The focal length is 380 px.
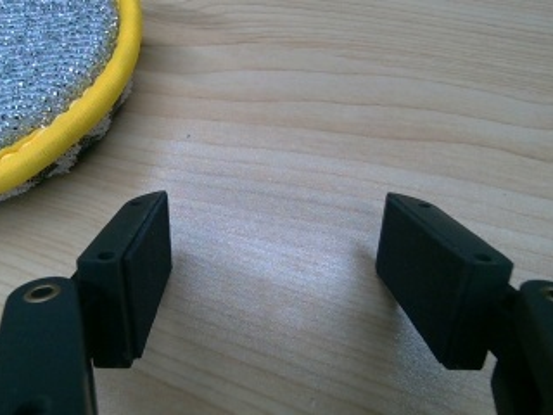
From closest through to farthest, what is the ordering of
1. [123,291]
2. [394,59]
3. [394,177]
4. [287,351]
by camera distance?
[123,291], [287,351], [394,177], [394,59]

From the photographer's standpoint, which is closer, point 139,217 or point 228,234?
point 139,217

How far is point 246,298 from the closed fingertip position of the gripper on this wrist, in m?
0.022

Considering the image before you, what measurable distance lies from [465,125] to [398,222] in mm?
76

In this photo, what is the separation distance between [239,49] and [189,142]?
4.9cm

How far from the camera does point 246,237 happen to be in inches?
4.65

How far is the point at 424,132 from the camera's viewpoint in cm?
14.1

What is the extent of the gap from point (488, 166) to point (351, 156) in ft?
0.154

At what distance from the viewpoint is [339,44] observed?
15.9 centimetres

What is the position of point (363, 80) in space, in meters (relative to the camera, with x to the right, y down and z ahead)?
(0.034, -0.050, 0.151)

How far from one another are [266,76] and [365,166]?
53 mm

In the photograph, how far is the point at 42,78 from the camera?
102mm

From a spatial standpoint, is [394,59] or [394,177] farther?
[394,59]

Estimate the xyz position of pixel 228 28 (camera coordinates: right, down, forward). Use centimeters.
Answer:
(-2.0, -7.6, 15.9)

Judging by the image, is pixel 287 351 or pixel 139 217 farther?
pixel 287 351

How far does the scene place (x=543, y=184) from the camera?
134 mm

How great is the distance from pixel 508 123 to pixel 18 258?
17.6 centimetres

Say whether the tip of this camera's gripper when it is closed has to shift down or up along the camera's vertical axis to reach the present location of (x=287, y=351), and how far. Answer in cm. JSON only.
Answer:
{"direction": "down", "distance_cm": 3.3}

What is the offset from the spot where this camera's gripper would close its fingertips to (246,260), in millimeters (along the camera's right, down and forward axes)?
(-9, 10, 2)

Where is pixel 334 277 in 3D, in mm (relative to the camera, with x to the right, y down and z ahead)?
(17, 21, 114)

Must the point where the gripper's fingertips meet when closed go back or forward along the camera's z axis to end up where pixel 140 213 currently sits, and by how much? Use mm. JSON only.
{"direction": "back", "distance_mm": 32}

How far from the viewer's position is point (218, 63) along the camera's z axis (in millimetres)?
150

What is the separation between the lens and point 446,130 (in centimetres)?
14.2

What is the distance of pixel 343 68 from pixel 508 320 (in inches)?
4.52

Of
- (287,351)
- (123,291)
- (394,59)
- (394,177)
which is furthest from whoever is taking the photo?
(394,59)

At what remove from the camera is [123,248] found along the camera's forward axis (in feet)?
0.220

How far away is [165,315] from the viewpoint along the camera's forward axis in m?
0.105
